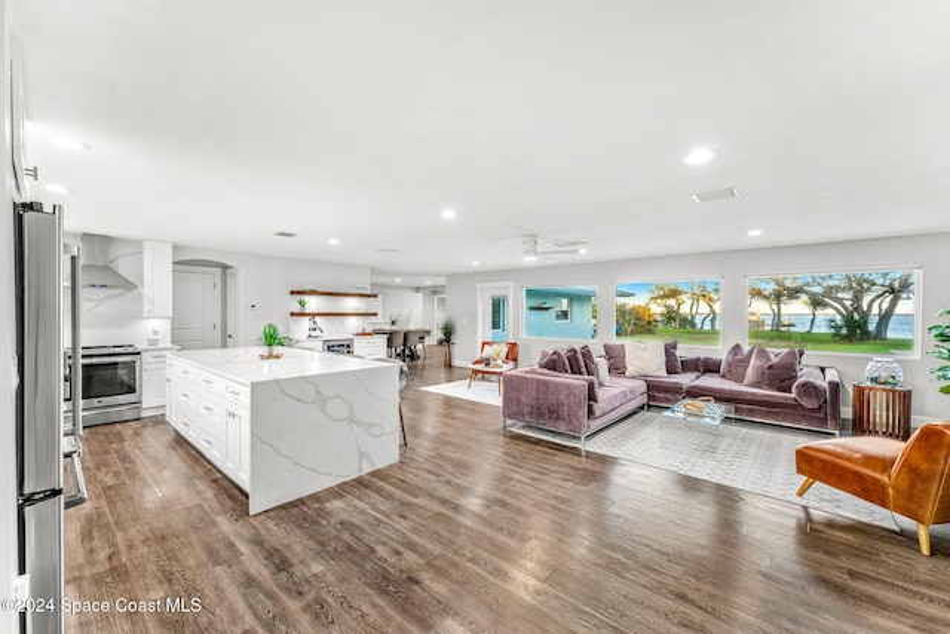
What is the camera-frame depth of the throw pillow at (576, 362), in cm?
486.7
